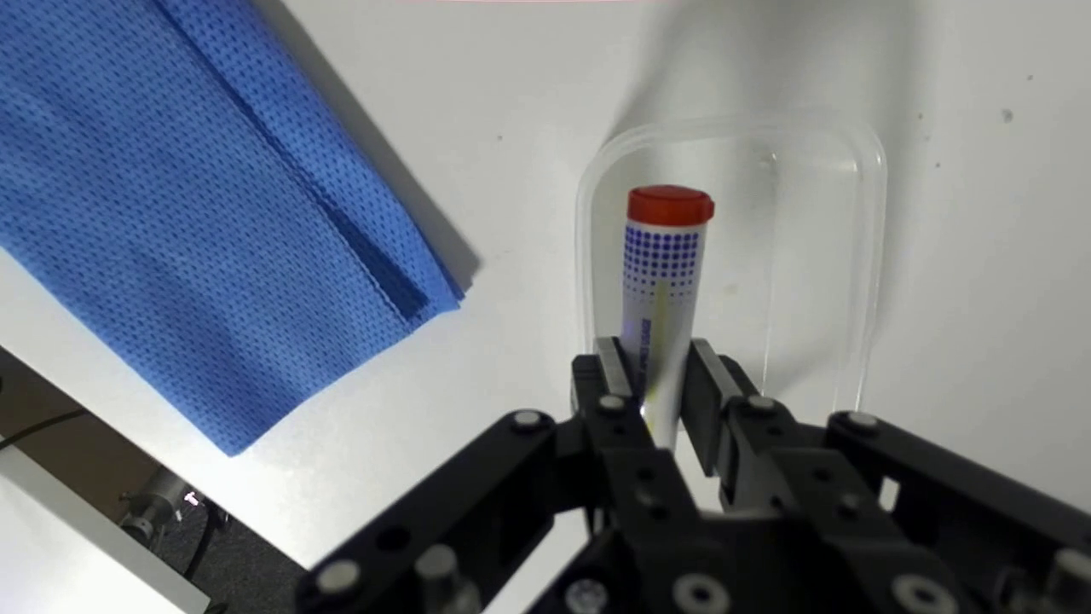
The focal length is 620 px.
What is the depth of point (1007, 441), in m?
0.34
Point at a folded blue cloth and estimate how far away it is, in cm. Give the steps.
Position in the image: (213, 213)
Edges: (45, 288), (316, 89)
Apparent size = √((316 − 45)² + (288 − 89)²) = 336 px
Real size ≈ 13.0 cm
Distance = focal length × real size / apparent size = 620 × 13.0 / 336 = 24.0 cm
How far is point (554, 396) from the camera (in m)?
0.30
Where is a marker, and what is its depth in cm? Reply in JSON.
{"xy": [663, 264], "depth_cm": 14.8}
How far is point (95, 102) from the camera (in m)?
0.22
